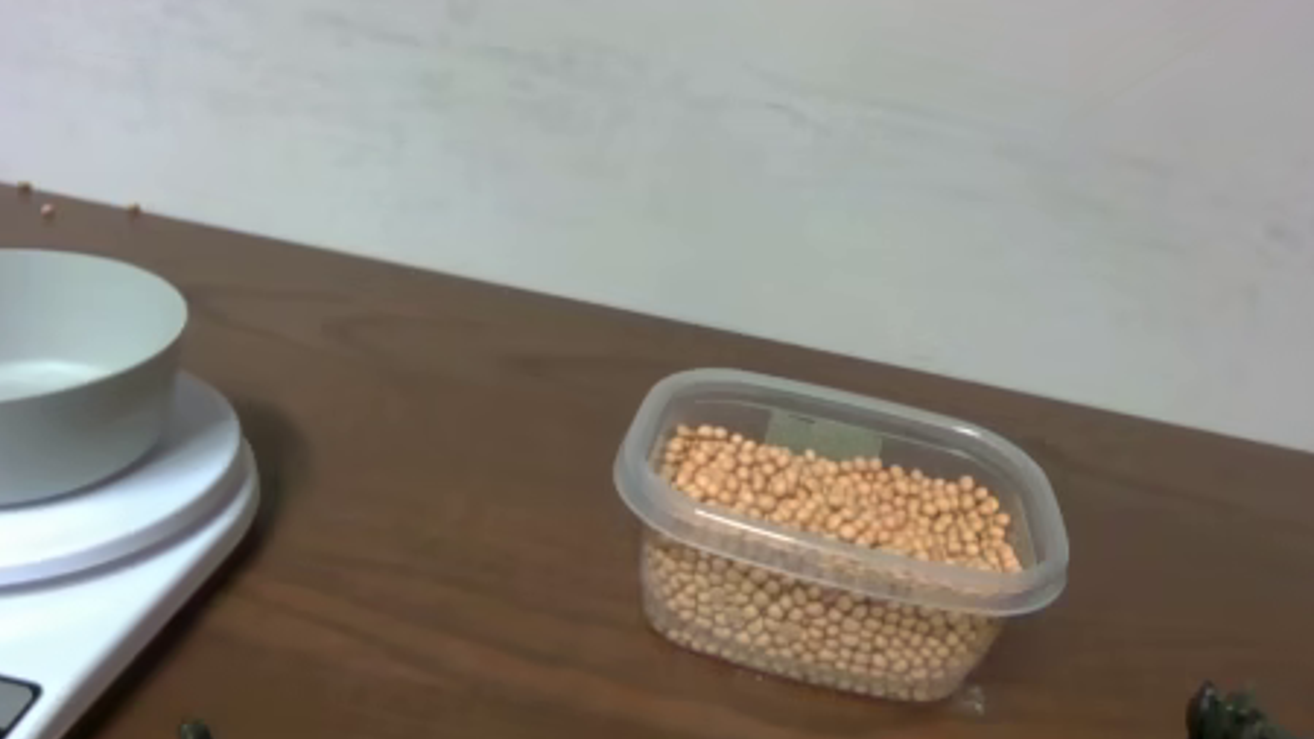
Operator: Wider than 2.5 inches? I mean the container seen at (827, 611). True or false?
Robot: True
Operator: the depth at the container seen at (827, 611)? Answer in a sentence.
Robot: Its depth is about 12.5 inches.
